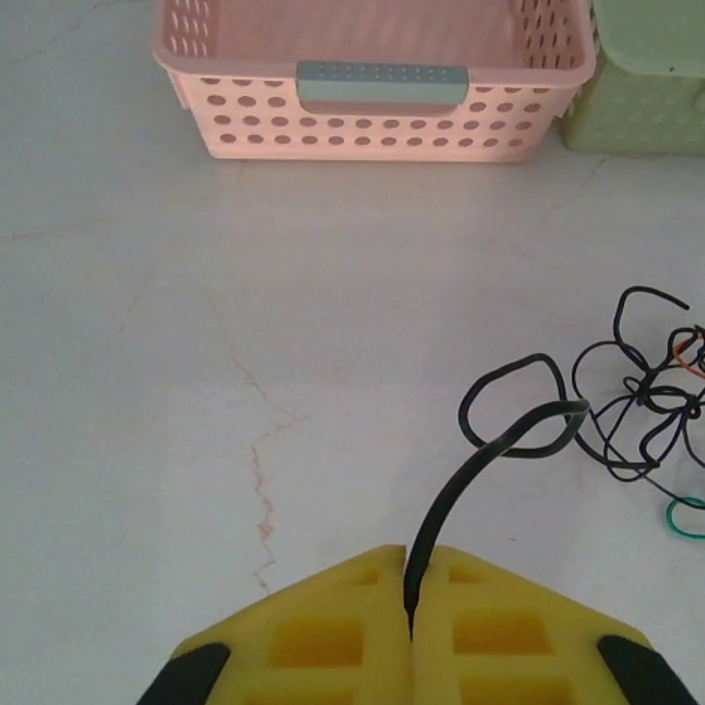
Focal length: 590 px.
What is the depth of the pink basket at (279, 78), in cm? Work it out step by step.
Actual size ≈ 19.5 cm
Edge pixels: (172, 80), (586, 80)
Size in pixels = 586 − 172 = 414 px
Depth = focal length × actual size / size in pixels = 590 × 19.5 / 414 = 27.8 cm
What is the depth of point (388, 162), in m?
0.351
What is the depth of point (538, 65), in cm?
34.8
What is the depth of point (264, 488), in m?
0.288
